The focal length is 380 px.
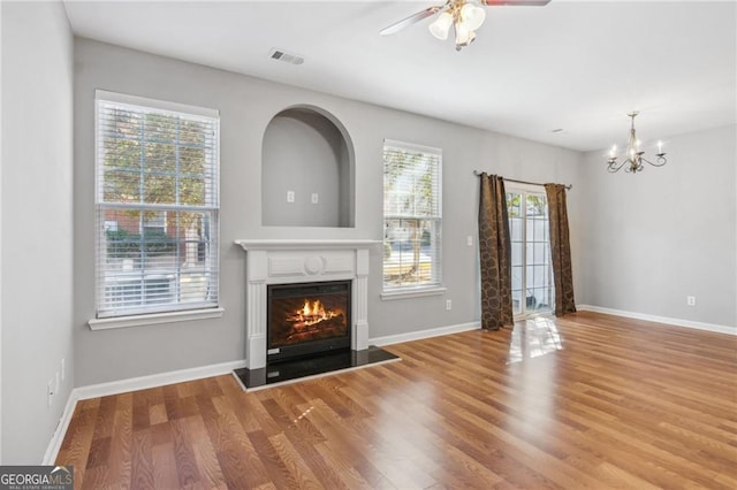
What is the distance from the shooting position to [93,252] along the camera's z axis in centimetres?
298

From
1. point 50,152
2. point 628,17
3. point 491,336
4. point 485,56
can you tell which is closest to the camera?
point 50,152

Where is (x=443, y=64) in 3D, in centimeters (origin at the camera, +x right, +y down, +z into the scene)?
(67, -160, 338)

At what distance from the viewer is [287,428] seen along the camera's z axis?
8.23 ft

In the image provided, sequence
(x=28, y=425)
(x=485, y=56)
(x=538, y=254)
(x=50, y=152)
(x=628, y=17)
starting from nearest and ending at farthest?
1. (x=28, y=425)
2. (x=50, y=152)
3. (x=628, y=17)
4. (x=485, y=56)
5. (x=538, y=254)

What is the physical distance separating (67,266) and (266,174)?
6.40ft

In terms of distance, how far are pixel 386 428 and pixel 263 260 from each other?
6.18 ft

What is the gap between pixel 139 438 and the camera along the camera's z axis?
2.38 meters

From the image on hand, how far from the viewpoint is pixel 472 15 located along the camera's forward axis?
6.91 ft

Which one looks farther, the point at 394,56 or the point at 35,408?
the point at 394,56

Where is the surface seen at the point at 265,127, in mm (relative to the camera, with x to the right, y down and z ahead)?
(-998, -1143, 3701)

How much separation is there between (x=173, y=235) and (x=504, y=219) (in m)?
4.22

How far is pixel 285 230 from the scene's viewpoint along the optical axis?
3850 millimetres

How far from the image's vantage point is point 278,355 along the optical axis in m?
3.75

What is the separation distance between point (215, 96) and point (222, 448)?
287cm

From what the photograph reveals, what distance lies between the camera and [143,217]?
317 cm

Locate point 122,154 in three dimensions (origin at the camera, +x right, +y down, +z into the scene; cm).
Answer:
(-198, -73, 308)

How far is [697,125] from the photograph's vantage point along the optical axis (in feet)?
16.9

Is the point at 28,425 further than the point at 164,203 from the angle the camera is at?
No

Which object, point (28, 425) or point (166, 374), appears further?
point (166, 374)

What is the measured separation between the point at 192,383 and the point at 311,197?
221 cm

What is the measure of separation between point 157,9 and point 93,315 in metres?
2.30

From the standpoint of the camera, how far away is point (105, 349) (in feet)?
9.91
